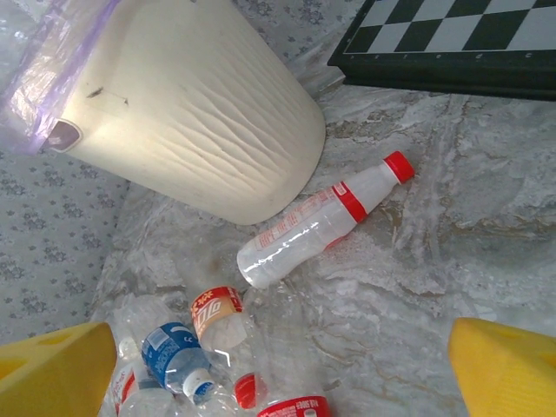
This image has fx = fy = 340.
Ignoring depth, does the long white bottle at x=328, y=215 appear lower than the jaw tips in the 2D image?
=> No.
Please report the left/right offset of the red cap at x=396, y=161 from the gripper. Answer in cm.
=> 11 centimetres right.
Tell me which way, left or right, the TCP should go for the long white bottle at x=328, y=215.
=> Right.
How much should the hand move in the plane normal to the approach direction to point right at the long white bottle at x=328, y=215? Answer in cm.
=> 5 centimetres right, 8 centimetres down.
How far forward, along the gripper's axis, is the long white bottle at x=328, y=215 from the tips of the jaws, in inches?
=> Approx. 9 inches.
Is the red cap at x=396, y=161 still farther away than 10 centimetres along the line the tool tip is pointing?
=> Yes.
